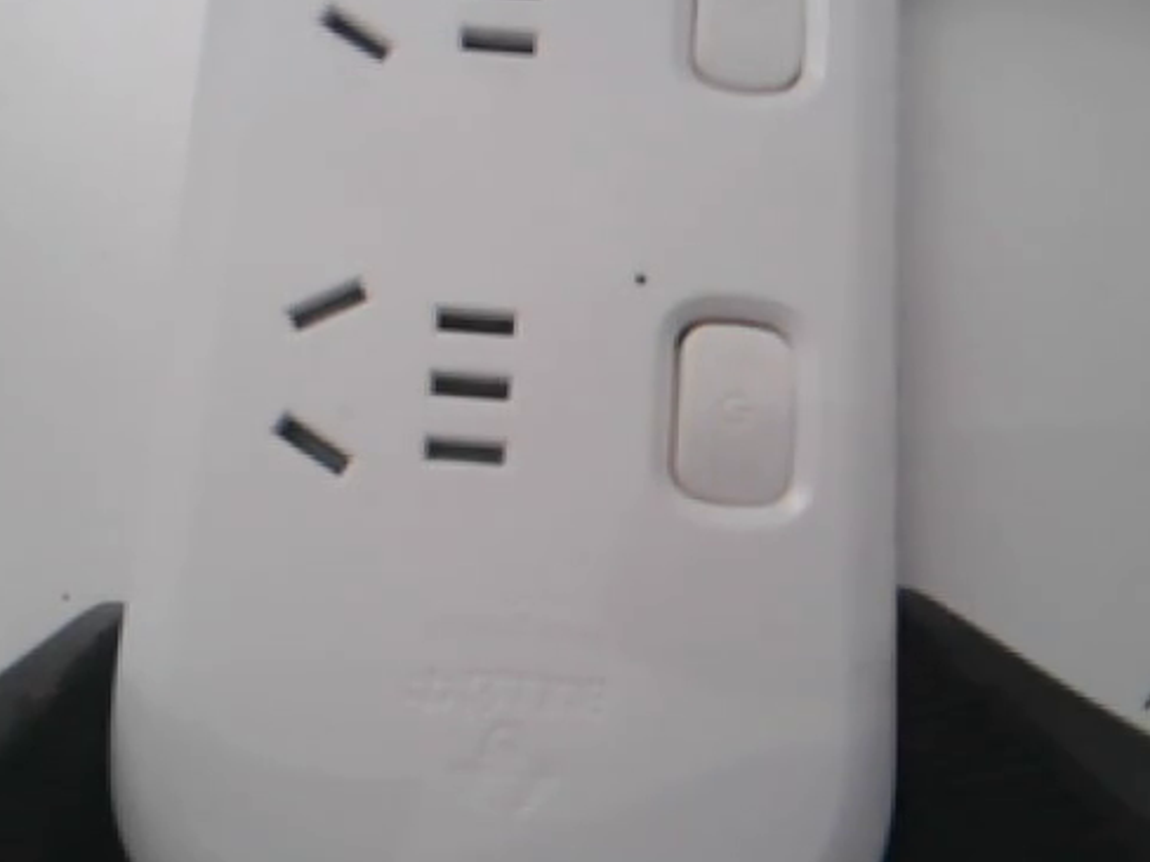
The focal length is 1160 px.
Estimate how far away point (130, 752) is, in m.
0.102
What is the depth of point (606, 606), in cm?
10.4
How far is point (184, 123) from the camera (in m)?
0.147
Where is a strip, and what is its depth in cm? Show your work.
Location: (519, 615)
Edges: (198, 438), (893, 442)
Size in the image = √((893 − 198)² + (442 − 438)²) = 695 px
Real size ≈ 6.6 cm
Distance = focal length × real size / size in the image = 1160 × 6.6 / 695 = 11.0 cm
